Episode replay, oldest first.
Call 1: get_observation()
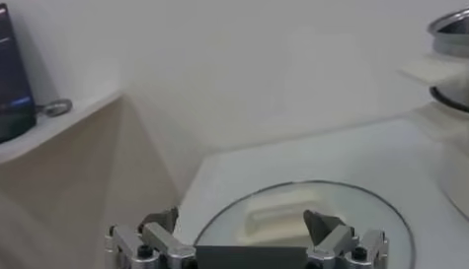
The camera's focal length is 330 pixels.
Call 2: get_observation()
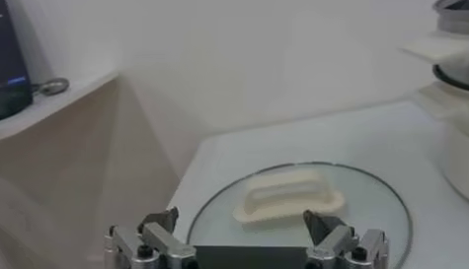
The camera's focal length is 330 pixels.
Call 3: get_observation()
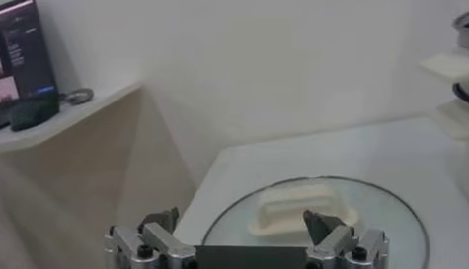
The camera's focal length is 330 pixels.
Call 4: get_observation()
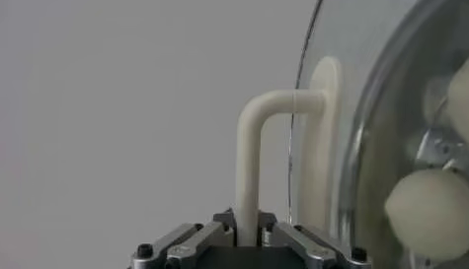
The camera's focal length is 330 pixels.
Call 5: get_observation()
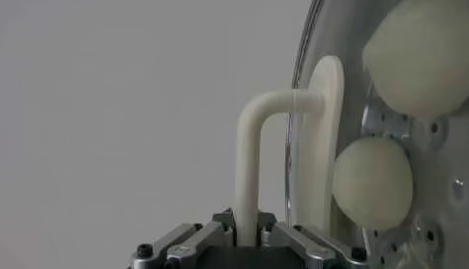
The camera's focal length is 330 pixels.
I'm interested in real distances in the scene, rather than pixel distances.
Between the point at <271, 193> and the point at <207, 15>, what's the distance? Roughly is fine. 29 centimeters
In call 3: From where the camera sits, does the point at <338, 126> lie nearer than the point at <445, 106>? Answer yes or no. no
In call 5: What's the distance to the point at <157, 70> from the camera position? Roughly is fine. 47 centimeters
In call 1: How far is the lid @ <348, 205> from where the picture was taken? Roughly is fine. 47 centimeters
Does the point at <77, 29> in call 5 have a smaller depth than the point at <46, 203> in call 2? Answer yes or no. yes
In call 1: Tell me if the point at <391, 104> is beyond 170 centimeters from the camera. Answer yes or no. no
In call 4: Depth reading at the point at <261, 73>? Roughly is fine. 49 centimeters
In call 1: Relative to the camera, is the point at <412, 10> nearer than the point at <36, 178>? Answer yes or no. yes
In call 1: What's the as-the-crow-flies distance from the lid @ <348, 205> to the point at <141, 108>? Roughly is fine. 53 centimeters
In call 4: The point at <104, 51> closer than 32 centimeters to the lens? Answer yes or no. no
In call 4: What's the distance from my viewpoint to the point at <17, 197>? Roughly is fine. 51 centimeters
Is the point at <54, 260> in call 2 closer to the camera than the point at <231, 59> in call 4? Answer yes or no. no
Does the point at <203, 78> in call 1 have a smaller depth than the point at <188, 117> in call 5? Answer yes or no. no
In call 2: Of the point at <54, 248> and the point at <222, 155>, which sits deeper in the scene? the point at <54, 248>
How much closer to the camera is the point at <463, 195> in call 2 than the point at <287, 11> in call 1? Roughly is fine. 26 centimeters
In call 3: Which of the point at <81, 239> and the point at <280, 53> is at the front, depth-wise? the point at <280, 53>
